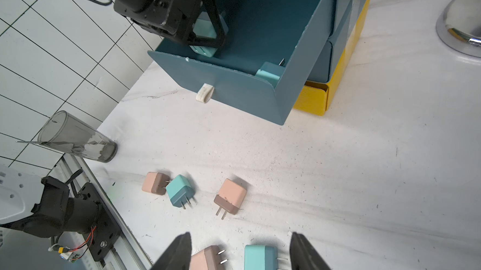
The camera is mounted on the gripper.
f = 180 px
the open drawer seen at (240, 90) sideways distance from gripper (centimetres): 0.2 left
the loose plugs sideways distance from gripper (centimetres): 2.5 right
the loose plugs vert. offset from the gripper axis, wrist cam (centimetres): 17.3 down
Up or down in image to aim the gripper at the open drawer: up
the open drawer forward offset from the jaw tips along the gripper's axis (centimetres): 11.2
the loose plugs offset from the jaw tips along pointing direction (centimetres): 9.6
